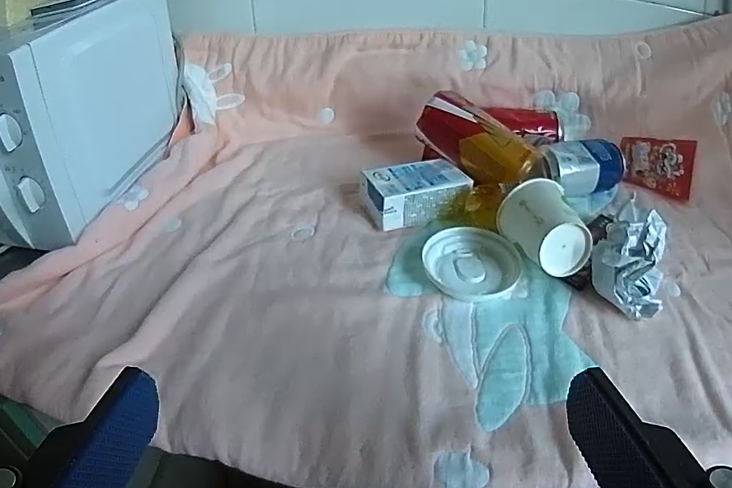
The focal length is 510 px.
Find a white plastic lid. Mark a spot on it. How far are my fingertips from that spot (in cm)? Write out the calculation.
Where the fingertips would meet: pixel (362, 362), depth ≈ 13.1 cm
White plastic lid: pixel (471, 264), depth ≈ 47.2 cm
Ahead = object depth - fingertip depth = 47.2 - 13.1 = 34.1 cm
Right of the fingertips ≈ 10.2 cm
Down from the fingertips ≈ -0.2 cm
Straight-line distance = √(ahead² + right² + down²) = √(34.1² + 10.2² + (-0.2)²) = 35.6 cm
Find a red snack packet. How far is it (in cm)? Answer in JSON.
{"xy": [654, 163], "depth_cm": 54.8}
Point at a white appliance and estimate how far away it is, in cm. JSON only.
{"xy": [26, 129], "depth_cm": 40.7}
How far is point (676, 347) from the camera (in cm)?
37.3
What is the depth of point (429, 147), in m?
0.577
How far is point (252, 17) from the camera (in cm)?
67.7
